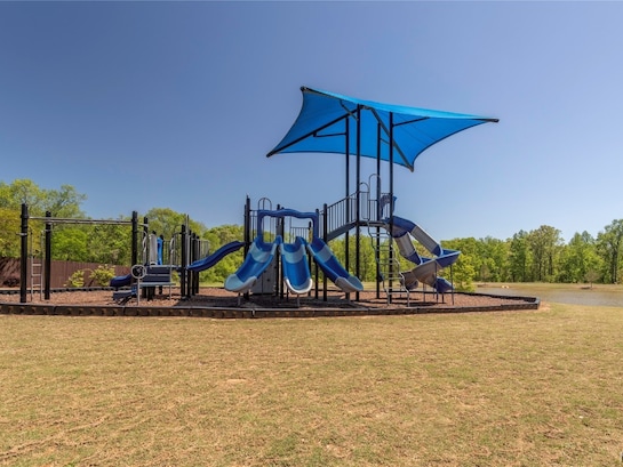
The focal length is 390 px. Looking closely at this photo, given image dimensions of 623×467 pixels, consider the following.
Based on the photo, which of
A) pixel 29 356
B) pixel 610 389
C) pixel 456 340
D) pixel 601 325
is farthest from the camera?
pixel 601 325

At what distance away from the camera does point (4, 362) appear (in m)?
4.65

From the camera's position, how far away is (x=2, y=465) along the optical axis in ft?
7.74

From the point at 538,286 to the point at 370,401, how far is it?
5523 cm

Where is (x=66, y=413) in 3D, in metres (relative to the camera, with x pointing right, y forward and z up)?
(-1.92, 3.12, -1.42)

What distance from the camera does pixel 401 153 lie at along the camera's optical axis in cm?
1567

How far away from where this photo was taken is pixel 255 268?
10.5m

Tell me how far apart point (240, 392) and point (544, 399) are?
278cm

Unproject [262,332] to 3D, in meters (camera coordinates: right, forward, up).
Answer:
(-0.84, 6.70, -1.71)

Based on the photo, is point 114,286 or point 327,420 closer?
point 327,420

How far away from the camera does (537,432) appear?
275cm

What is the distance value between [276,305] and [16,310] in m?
5.81

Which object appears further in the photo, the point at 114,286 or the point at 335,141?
the point at 335,141

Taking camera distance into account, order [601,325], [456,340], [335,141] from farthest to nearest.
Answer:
[335,141]
[601,325]
[456,340]

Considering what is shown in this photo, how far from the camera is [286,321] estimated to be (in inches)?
316

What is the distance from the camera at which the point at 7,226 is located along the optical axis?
81.9 feet

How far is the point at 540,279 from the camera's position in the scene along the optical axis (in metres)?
58.2

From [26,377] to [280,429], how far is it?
9.74 ft

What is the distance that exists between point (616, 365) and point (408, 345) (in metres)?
2.54

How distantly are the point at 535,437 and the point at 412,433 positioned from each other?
0.86 m

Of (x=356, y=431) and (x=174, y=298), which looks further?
(x=174, y=298)

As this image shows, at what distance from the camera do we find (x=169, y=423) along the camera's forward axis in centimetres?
293

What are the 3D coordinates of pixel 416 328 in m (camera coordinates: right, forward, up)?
(2.00, 7.25, -1.80)
